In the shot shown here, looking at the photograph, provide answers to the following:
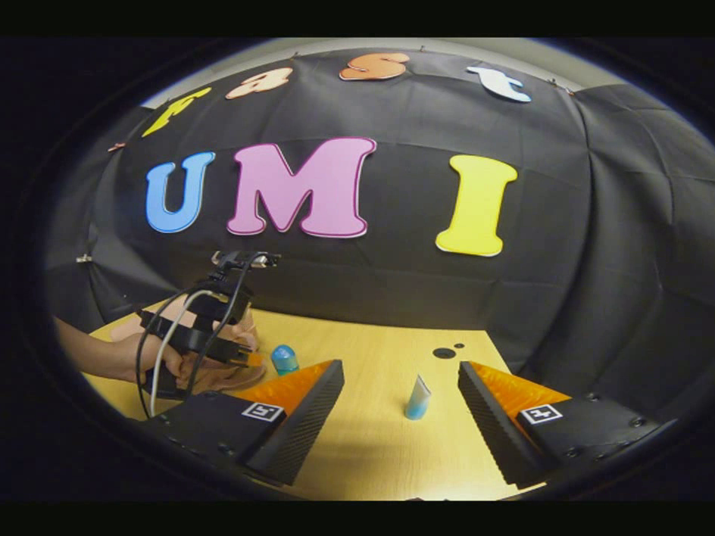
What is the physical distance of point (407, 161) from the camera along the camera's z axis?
1.433ft

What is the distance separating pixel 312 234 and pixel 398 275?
9.21 inches

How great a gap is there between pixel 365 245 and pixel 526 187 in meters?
0.43

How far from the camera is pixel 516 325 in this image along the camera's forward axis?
1.796ft

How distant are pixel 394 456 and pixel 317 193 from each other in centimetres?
57.4

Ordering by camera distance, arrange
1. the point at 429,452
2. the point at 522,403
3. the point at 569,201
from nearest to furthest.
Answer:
the point at 522,403 → the point at 429,452 → the point at 569,201

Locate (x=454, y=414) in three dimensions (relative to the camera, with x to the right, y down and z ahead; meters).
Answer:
(0.149, 0.274, 0.275)

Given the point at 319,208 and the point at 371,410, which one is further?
the point at 319,208

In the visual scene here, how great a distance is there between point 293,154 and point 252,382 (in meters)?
0.55

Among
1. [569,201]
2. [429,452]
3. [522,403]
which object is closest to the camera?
[522,403]

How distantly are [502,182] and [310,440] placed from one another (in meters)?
0.58

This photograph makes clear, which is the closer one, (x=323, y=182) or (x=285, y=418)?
(x=285, y=418)

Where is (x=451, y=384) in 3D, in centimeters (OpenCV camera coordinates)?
(17.3, 25.5, 36.2)

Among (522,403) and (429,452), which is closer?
(522,403)

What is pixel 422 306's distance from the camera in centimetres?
57.4

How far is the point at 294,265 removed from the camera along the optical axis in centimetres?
57.6

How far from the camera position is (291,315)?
654mm

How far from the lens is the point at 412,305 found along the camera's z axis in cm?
57.7

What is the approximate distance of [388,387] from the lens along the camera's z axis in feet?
1.18

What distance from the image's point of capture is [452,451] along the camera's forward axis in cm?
19.1

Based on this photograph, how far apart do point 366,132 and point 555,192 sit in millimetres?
501

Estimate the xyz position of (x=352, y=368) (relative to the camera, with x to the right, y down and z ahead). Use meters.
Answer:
(-0.017, 0.227, 0.423)

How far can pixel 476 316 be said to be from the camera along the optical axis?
56.1 centimetres
